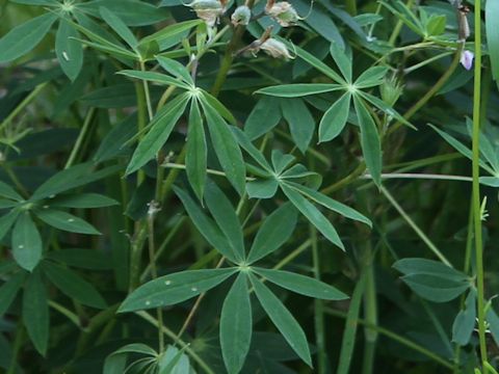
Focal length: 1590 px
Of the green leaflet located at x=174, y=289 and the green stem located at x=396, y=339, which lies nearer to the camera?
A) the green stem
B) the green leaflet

B)

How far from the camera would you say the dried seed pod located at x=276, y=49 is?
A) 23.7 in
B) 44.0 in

A)

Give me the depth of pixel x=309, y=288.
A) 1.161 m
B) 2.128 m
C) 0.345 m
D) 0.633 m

D)

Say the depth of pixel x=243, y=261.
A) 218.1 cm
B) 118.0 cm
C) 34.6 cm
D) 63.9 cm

D)

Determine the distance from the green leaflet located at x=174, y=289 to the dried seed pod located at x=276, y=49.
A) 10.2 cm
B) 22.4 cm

A)

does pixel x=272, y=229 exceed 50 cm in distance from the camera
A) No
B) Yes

B)

